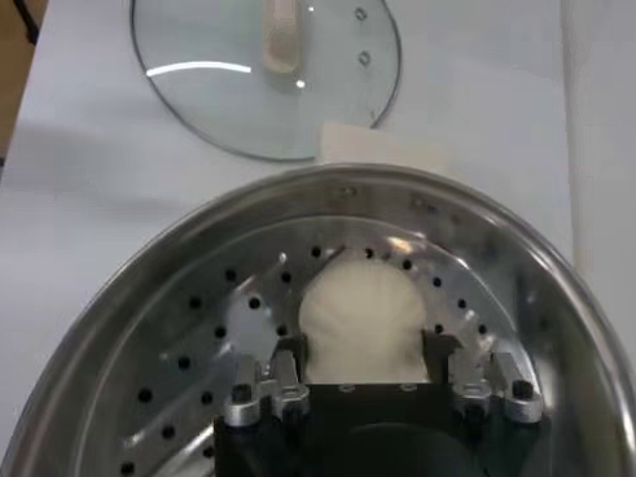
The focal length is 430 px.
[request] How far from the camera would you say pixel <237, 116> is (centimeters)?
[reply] Roughly 43.7 centimeters.
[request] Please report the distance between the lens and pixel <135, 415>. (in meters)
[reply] Roughly 0.229 meters.
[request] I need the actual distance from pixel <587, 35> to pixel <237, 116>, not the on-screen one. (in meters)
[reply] I'd say 0.460 meters.
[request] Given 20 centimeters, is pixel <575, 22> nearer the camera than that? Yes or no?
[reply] no
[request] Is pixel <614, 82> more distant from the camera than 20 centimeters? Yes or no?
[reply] yes
